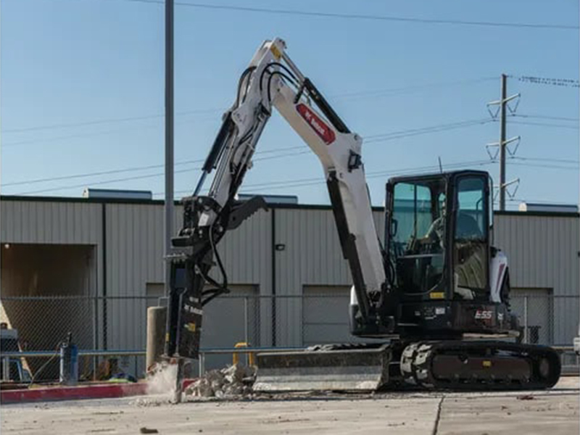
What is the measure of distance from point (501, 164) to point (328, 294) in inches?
1093

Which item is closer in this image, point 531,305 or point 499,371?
point 499,371

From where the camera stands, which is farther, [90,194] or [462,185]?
[90,194]

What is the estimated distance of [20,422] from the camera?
44.0 ft

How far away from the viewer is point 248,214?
659 inches

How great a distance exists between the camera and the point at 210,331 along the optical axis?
1346 inches

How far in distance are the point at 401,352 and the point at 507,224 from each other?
69.0 feet

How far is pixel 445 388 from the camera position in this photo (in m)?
18.0

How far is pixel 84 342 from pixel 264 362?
16514 millimetres

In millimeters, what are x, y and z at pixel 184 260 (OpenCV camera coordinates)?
(-1457, 596, 16078)

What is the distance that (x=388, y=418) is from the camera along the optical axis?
12.6 m

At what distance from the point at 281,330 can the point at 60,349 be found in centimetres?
1129

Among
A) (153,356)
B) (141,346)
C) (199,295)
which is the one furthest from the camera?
(141,346)

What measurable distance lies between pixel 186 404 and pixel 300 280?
20085mm

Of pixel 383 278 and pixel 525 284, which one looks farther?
pixel 525 284

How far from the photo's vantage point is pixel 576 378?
2447cm

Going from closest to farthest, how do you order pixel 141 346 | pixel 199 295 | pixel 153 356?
1. pixel 199 295
2. pixel 153 356
3. pixel 141 346

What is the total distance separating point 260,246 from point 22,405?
738 inches

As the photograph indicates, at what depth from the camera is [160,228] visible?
34969mm

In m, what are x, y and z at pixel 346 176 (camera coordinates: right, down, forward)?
(0.90, -0.65, 18.59)

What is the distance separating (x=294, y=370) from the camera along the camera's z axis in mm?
18422

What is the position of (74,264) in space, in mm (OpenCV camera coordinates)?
(-6641, 1440, 35844)

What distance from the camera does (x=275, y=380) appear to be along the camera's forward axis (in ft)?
60.8
